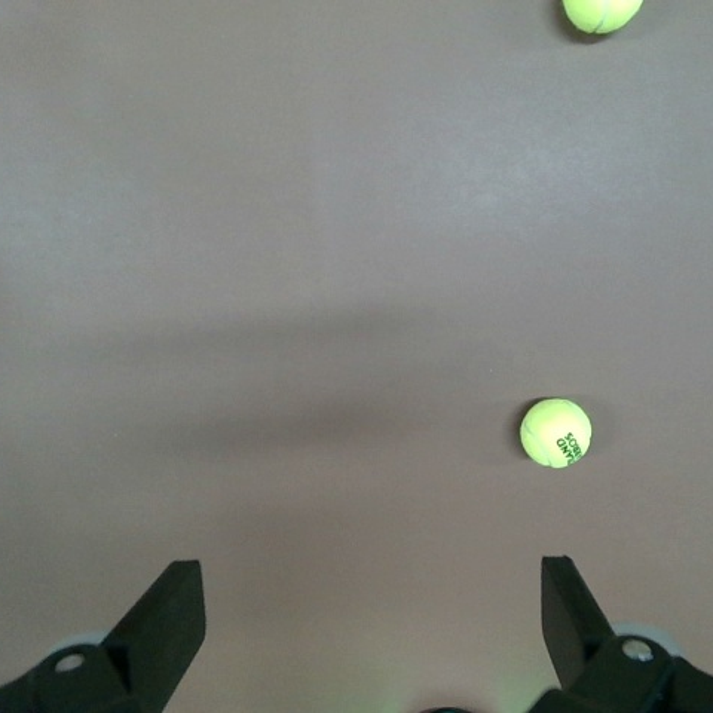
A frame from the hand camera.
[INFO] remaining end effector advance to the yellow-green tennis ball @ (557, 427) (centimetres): 38
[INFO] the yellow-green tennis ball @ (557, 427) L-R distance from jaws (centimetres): right: 16
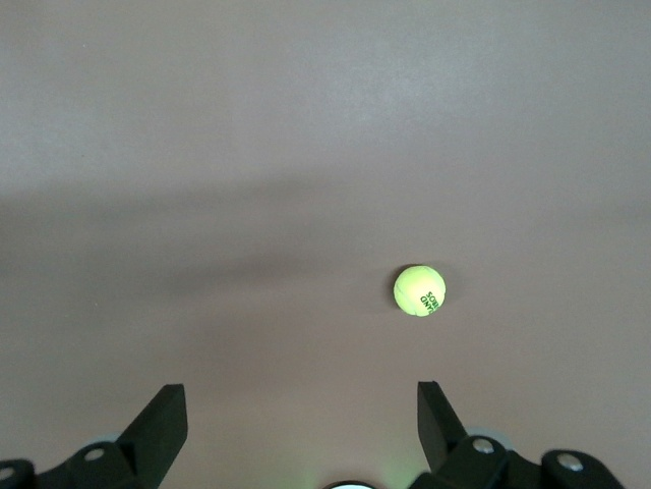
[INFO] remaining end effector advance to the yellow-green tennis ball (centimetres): 35
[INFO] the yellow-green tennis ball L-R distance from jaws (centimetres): right: 13
